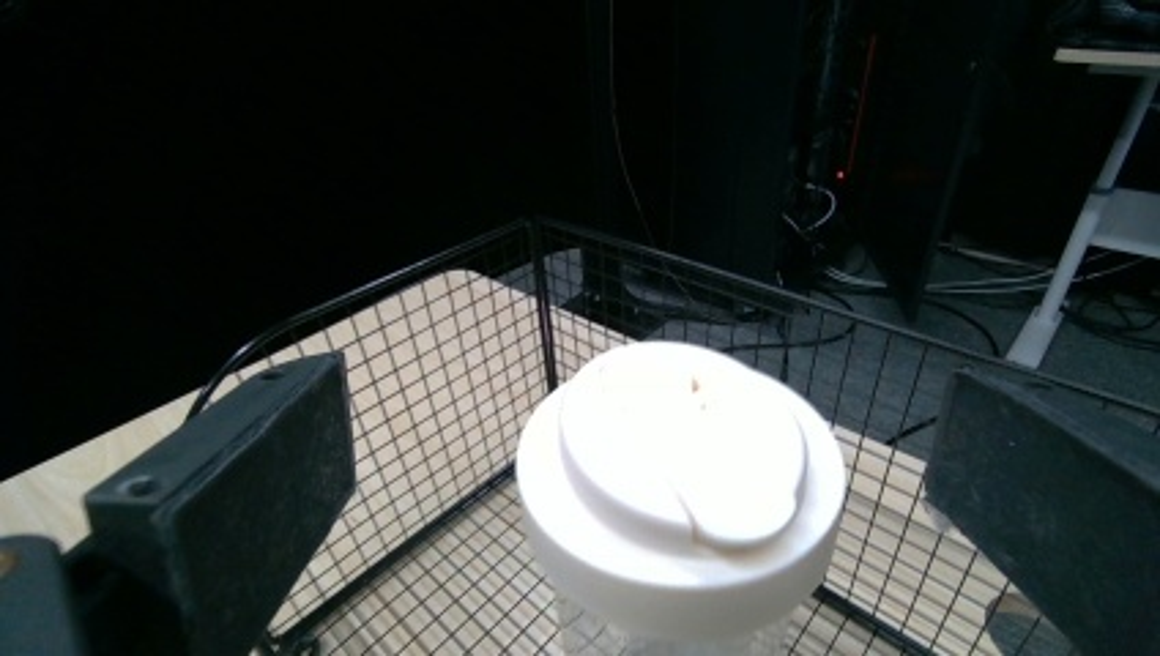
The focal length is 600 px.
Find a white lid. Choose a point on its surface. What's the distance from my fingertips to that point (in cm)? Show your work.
Where the fingertips would meet: at (626, 362), depth ≈ 11.2 cm
White lid: at (682, 471), depth ≈ 13.8 cm
Ahead = object depth − fingertip depth = 13.8 − 11.2 = 2.6 cm
Right of the fingertips ≈ 1.5 cm
Down from the fingertips ≈ 2.7 cm
Straight-line distance = √(ahead² + right² + down²) = √(2.6² + 1.5² + 2.7²) = 4.0 cm
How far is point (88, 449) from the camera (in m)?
0.44
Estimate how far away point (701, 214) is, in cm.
165.6
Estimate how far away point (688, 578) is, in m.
0.13
